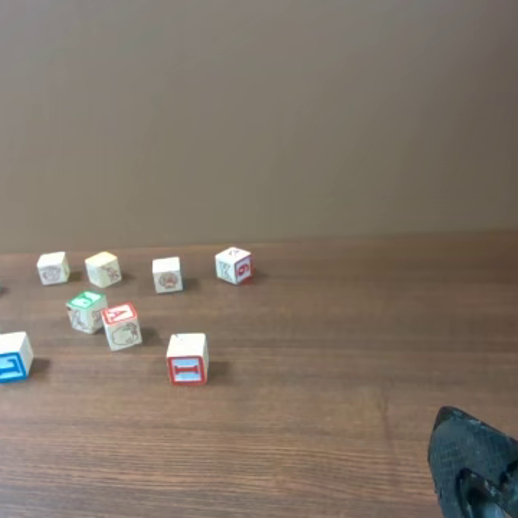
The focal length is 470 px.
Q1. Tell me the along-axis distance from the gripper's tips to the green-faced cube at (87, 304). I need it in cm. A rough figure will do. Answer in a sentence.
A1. The axial distance from the jaws to the green-faced cube at (87, 304) is 33 cm.

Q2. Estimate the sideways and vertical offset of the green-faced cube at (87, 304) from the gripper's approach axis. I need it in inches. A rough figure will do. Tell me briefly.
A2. Move 5 in to the left and 6 in down.

